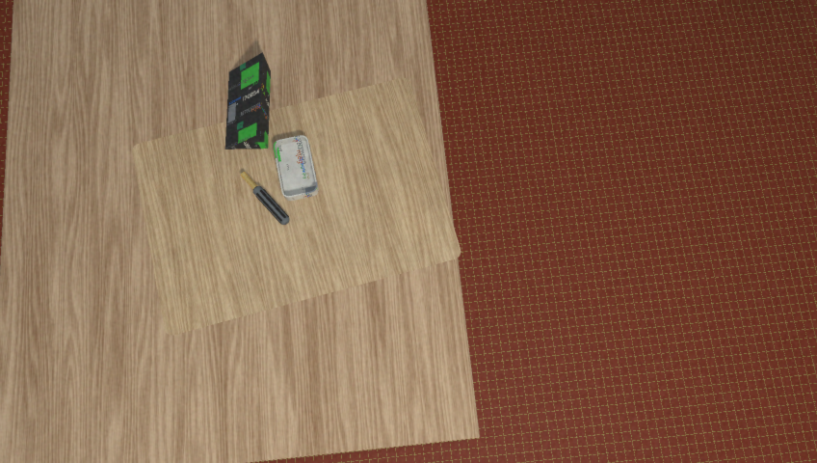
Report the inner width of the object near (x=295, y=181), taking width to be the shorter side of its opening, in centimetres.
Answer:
about 5 centimeters
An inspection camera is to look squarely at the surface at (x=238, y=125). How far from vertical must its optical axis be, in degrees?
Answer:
about 42°
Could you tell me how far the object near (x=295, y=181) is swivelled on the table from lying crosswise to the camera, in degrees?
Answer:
about 77°
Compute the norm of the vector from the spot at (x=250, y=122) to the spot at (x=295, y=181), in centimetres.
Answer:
about 11 centimeters
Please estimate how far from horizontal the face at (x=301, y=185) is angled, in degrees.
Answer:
about 0°
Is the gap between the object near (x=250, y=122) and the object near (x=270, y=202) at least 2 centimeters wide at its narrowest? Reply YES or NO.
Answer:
YES
